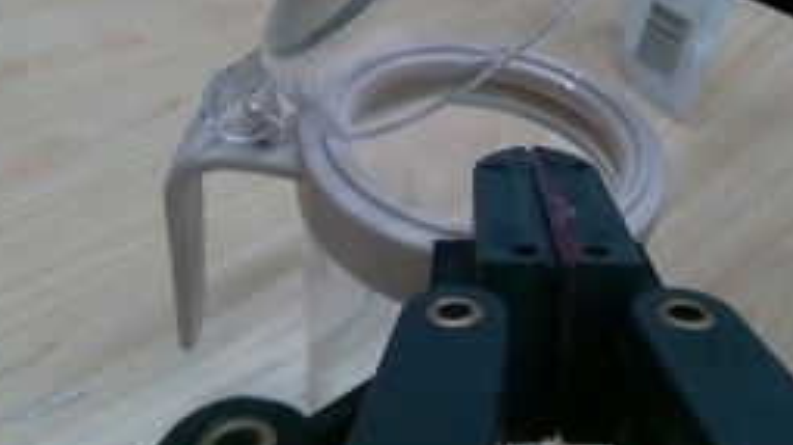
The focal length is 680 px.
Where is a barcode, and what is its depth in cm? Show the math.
Pixel: (663, 42)
Endpoints: (653, 68), (674, 13)
Size in the image = √((674 - 653)² + (68 - 13)²) = 59 px
Actual size ≈ 2.9 cm
Distance = focal length · actual size / size in the image = 680 · 2.9 / 59 = 33.4 cm
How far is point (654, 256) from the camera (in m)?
0.258
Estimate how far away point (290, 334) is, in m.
0.209
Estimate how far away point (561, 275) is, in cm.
8.1
